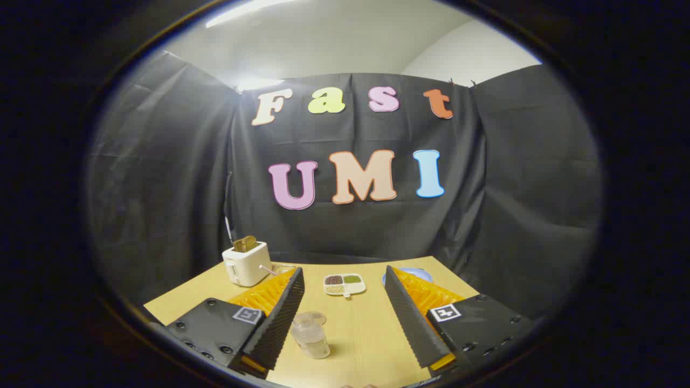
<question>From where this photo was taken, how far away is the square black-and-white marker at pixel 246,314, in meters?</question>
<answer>approximately 0.058 m</answer>
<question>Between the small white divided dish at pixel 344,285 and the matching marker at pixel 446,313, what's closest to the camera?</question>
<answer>the matching marker</answer>
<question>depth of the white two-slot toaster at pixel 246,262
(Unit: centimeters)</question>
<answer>approximately 54.5 cm</answer>
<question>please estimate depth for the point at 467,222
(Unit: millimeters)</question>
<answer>approximately 836 mm</answer>
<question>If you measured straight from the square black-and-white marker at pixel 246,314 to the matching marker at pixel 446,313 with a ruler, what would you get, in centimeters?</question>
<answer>approximately 9.9 cm</answer>
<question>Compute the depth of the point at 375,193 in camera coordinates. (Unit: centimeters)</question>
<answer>approximately 93.2 cm</answer>
